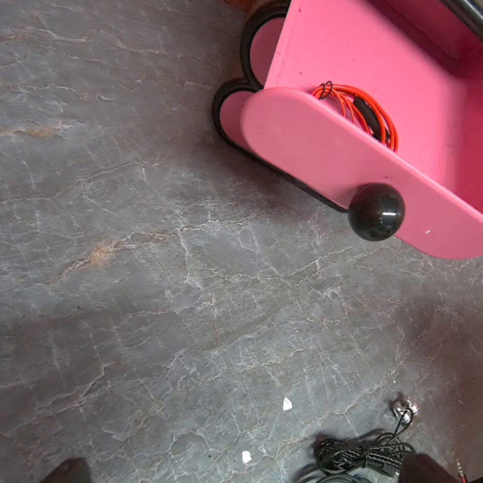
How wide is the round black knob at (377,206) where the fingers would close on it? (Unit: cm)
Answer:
That'd be about 2.9 cm.
